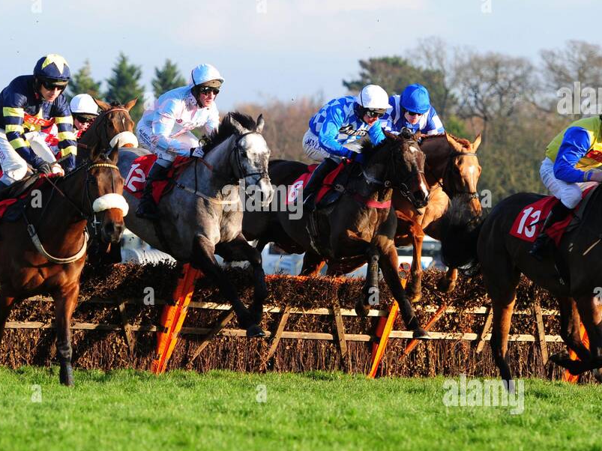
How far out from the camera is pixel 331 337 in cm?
1184

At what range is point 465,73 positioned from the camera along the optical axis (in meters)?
50.0

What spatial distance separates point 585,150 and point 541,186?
107 ft

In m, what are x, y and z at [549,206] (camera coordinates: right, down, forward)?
(2.43, -0.19, 11.20)

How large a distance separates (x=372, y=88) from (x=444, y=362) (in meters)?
3.11

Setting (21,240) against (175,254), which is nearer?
(21,240)

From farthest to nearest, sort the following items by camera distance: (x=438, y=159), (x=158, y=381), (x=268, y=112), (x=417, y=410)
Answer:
(x=268, y=112)
(x=438, y=159)
(x=158, y=381)
(x=417, y=410)

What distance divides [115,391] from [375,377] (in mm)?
3472

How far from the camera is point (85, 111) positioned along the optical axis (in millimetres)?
13478

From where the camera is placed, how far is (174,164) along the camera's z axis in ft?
37.5

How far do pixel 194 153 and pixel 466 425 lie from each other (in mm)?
4558

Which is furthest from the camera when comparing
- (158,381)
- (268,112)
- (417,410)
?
(268,112)

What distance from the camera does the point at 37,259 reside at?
9.40 m

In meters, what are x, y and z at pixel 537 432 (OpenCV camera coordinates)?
(1.57, 1.38, 7.58)

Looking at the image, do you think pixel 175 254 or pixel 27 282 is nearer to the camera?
pixel 27 282

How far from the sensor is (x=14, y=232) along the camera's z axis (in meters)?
9.61

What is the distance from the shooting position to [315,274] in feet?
44.6

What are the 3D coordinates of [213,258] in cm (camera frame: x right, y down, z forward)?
(-82, 31, 1065)

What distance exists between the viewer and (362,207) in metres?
11.6

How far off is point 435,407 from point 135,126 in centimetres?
591

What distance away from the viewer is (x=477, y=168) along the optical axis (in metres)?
12.3

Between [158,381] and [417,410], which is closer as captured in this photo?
[417,410]

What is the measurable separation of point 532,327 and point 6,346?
592cm
